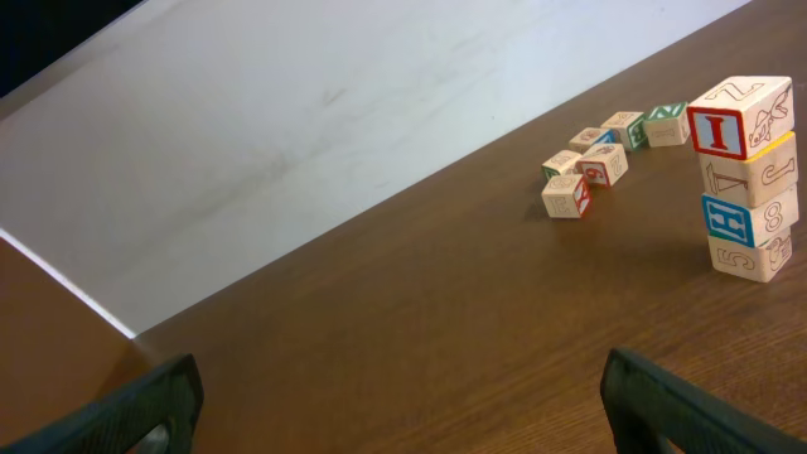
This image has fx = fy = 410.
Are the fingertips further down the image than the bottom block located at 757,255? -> Yes.
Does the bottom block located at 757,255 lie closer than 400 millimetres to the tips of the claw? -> Yes.
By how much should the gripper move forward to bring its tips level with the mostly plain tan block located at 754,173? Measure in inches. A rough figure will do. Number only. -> 5
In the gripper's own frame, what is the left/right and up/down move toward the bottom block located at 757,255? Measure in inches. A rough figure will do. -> right 8, down 2
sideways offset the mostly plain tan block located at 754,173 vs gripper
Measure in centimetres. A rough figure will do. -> right 18
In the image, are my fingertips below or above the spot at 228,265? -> Below.
